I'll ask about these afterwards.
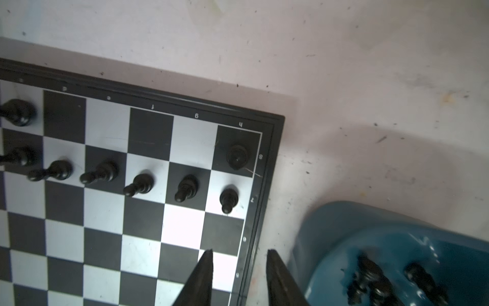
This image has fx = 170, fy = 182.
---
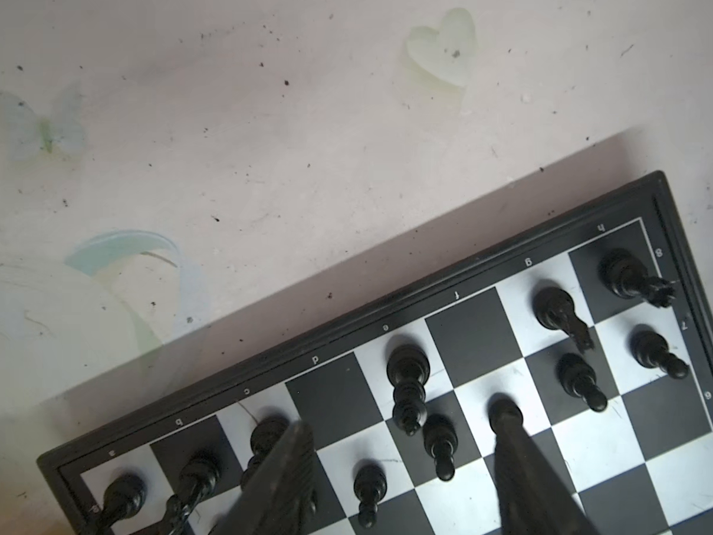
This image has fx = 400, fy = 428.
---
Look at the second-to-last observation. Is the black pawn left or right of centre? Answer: left
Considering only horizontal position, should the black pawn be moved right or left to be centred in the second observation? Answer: left
